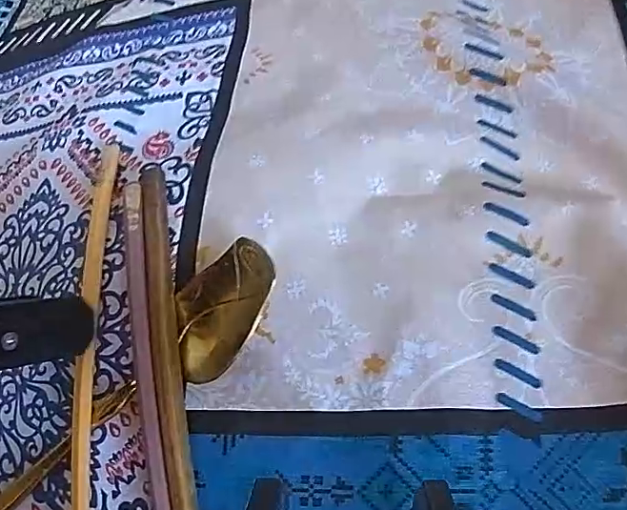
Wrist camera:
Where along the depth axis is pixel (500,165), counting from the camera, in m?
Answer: 0.19m.
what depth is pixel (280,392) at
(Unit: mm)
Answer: 169mm.
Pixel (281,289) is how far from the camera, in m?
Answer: 0.18m.
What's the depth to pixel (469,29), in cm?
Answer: 21cm.
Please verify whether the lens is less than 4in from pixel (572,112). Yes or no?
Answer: No.
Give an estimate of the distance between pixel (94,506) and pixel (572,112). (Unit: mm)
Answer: 204mm.
